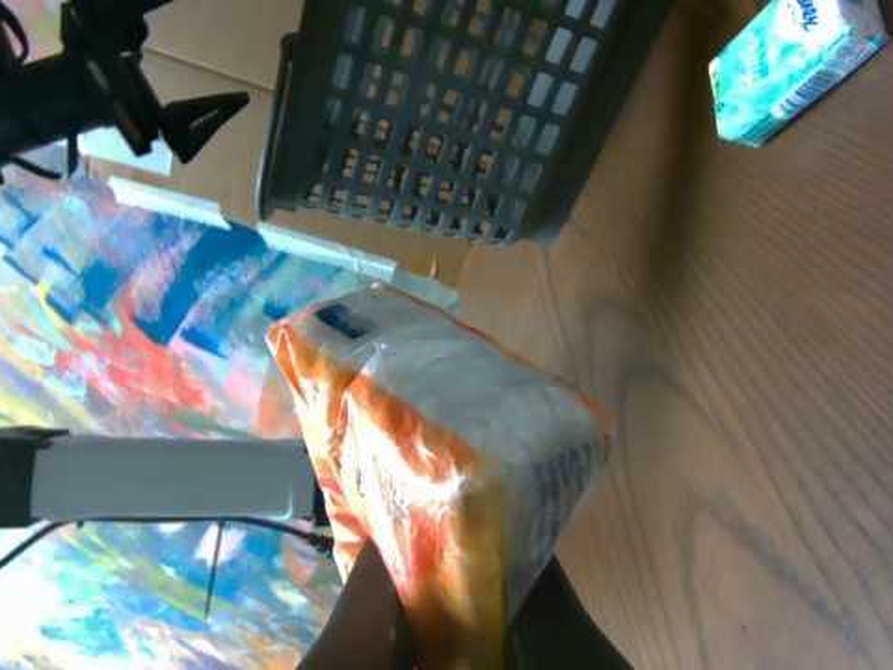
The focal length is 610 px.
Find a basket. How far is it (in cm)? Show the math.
Position in the image: (451, 99)
Opposite edges: (272, 121), (613, 121)
Span in pixels = 613 - 272 = 341 px
Real span ≈ 28.9 cm
Distance from the camera = focal length × real span / span in pixels = 610 × 28.9 / 341 = 51.7 cm
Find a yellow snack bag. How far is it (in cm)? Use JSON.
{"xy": [460, 443], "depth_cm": 6.8}
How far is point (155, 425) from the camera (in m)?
1.159
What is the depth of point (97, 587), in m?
1.424
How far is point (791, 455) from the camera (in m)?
0.243
